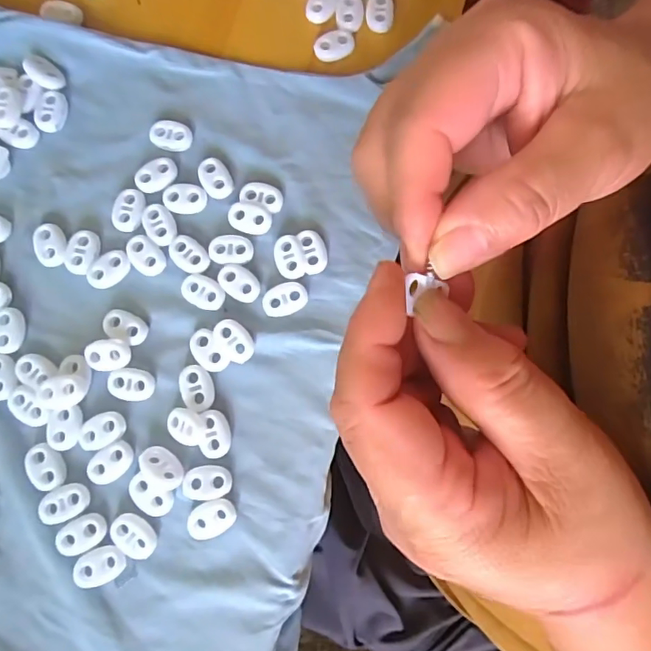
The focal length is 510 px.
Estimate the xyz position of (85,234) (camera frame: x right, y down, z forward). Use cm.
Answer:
(-12.1, -4.6, 26.4)

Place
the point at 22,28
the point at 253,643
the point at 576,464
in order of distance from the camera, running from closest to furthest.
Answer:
the point at 576,464 → the point at 253,643 → the point at 22,28

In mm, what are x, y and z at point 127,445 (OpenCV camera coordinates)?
(-94, 57, 249)

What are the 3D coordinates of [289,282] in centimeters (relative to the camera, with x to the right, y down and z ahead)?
(-1.8, -2.1, 25.7)

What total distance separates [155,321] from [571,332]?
19.2 cm

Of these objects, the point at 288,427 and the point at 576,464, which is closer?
the point at 576,464

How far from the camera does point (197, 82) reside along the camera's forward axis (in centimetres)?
27.9

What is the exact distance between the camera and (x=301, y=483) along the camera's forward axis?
248 millimetres

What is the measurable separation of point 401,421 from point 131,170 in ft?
0.720

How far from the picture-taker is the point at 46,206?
271 millimetres

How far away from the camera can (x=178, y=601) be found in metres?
0.241

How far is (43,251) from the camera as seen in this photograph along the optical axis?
26.4 centimetres

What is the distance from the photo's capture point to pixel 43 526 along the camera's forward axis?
24.3 centimetres

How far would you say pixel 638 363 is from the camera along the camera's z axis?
6.95 inches

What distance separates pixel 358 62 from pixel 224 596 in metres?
0.277

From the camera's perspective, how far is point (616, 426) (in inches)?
7.21

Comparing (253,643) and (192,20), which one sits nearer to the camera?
(253,643)

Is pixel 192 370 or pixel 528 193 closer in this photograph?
pixel 528 193

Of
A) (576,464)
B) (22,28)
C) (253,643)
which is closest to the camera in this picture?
(576,464)

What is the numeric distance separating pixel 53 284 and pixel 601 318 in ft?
0.828

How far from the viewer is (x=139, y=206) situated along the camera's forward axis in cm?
26.6

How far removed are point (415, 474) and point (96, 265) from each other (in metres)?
0.205

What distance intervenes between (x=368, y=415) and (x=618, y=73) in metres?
0.120
